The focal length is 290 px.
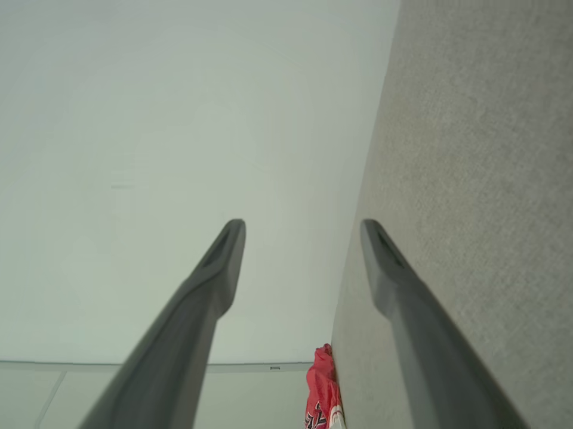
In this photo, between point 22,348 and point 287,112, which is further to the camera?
point 22,348

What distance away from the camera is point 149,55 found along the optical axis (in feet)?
1.711

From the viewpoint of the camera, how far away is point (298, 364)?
3.891ft

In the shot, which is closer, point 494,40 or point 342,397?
point 494,40

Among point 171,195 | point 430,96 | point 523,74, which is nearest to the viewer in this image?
point 523,74

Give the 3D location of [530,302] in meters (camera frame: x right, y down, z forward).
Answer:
(0.121, 0.044, 0.135)

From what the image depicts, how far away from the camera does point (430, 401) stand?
0.055 metres

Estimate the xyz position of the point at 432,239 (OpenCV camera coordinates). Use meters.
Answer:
(0.113, 0.019, 0.221)

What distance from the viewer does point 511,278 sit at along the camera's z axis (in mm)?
147

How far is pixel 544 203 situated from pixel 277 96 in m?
0.505

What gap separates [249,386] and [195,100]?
3.389 feet

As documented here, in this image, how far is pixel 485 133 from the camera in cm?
16.5

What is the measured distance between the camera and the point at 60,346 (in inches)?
44.19

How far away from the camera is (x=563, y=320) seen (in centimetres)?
11.9

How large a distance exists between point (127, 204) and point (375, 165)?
60.6 centimetres

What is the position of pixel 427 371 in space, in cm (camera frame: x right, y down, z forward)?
(2.9, 3.3, 5.8)

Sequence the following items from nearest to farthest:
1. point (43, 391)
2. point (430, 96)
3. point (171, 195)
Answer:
point (430, 96) → point (171, 195) → point (43, 391)

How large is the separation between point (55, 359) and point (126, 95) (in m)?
1.198

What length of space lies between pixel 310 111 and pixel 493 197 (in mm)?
465

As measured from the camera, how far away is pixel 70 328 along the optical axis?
3.405 ft

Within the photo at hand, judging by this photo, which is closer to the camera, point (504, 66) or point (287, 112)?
point (504, 66)

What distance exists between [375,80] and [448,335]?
0.565 m

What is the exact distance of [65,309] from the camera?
3.171 ft
